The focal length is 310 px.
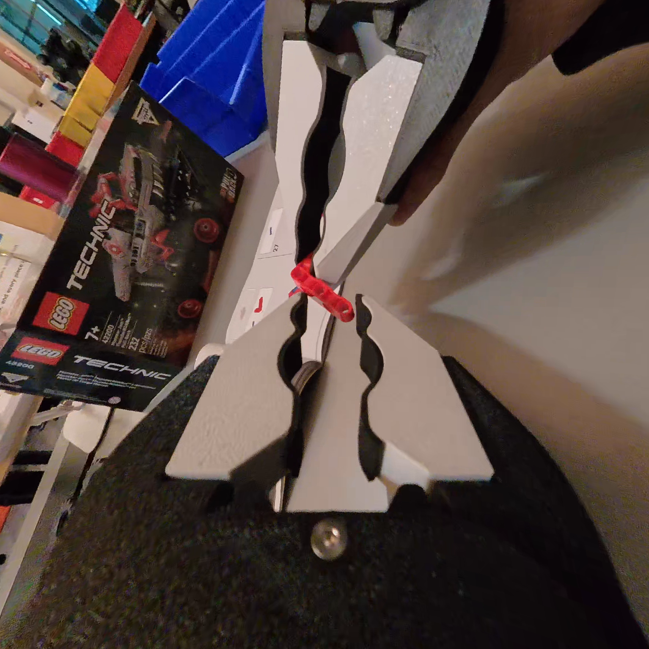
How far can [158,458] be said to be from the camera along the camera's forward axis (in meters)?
0.067

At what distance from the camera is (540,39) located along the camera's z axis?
0.320 ft

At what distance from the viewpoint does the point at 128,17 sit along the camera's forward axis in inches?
63.50

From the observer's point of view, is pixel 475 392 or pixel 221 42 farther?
pixel 221 42

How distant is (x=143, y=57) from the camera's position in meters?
1.719

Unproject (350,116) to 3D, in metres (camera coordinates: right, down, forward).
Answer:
(0.010, -0.075, 0.111)

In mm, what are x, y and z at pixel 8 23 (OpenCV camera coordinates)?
(-4593, -4397, 4658)

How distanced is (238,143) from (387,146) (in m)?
0.418

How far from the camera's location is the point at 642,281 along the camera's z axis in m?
0.131

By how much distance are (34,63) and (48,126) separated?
5257 millimetres

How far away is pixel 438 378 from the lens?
0.283 feet

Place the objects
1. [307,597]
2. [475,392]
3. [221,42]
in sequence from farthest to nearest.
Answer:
[221,42], [475,392], [307,597]

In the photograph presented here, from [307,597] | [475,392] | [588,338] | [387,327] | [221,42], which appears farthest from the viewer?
[221,42]

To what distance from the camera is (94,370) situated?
0.303m

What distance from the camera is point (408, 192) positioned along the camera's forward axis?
127mm

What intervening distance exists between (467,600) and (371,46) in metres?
0.168

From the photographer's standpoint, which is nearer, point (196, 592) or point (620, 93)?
point (196, 592)

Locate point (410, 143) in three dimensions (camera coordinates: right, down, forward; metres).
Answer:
(0.029, -0.059, 0.100)

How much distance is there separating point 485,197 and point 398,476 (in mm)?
188

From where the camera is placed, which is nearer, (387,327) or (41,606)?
(41,606)

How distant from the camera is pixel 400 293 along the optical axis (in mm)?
206

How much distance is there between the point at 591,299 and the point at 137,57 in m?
2.222

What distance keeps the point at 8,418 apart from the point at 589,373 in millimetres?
482
